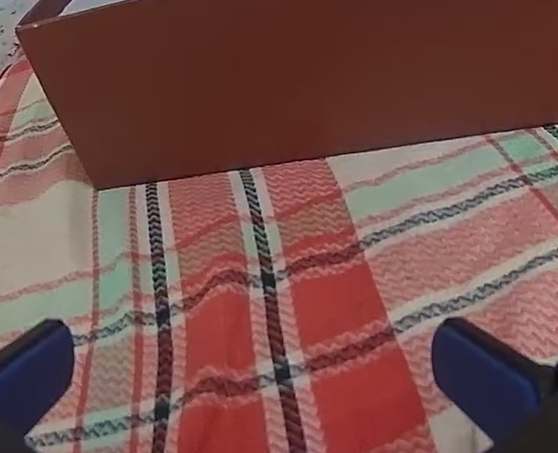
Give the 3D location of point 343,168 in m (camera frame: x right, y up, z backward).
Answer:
(0.031, 0.027, -0.296)

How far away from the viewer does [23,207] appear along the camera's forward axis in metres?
0.34

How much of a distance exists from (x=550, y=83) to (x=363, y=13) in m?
0.10

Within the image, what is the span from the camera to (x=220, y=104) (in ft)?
0.95

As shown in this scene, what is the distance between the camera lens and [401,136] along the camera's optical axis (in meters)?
0.29

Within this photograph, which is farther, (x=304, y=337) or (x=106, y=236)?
(x=106, y=236)

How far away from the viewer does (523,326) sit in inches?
7.47

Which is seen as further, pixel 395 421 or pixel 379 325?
pixel 379 325

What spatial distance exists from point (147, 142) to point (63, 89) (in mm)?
51

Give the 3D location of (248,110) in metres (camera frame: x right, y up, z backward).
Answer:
(-0.014, 0.054, -0.291)

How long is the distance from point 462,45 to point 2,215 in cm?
26.0

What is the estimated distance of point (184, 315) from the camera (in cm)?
24.5

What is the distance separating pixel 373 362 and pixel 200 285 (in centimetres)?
8.2

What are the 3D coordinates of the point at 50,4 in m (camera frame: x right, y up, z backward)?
(-0.121, 0.116, -0.300)

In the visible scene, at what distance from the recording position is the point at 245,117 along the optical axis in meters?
0.29

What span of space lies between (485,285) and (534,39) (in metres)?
0.12

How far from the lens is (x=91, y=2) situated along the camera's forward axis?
1.121ft

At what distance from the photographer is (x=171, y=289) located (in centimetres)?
25.9

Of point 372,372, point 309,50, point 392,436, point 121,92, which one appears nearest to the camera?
point 392,436

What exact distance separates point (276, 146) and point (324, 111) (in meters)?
0.03

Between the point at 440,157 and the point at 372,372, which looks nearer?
the point at 372,372

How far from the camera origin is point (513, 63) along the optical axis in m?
0.26

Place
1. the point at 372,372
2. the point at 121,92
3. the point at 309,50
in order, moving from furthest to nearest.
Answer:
the point at 121,92 > the point at 309,50 > the point at 372,372
